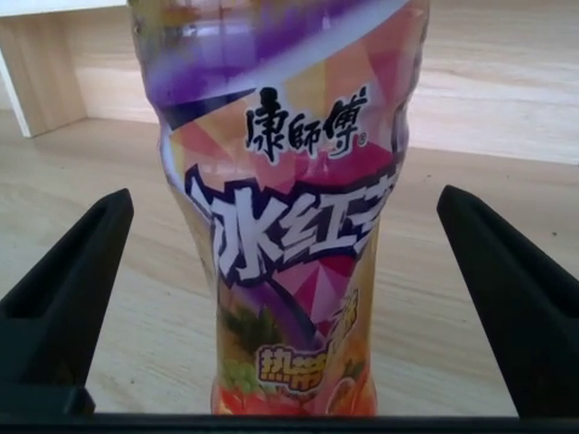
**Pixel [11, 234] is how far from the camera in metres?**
0.310 metres

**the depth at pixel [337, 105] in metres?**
0.070 metres

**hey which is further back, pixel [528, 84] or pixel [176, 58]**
pixel [528, 84]

